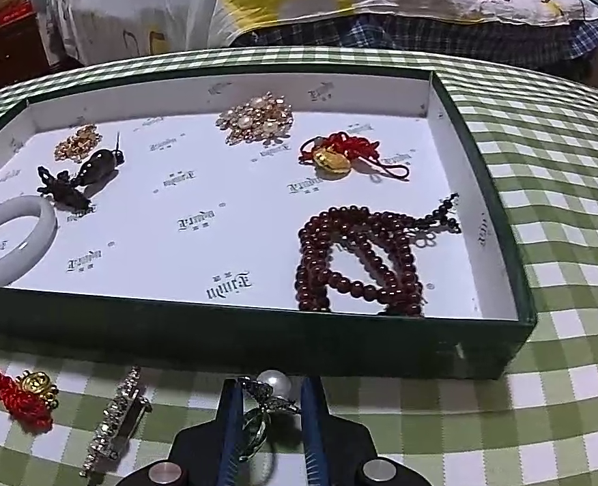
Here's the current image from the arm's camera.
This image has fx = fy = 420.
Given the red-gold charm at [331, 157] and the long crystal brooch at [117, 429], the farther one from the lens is the red-gold charm.
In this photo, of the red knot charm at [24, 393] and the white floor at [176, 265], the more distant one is the white floor.
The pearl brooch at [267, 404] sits 11.7 centimetres from the camera.
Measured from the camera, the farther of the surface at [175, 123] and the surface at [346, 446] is the surface at [175, 123].
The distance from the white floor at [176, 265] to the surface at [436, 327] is 11.7 centimetres.
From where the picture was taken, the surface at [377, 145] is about 22.8 centimetres away.
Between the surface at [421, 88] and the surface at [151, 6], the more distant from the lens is the surface at [151, 6].
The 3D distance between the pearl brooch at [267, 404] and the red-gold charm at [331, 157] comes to 14.6 centimetres.
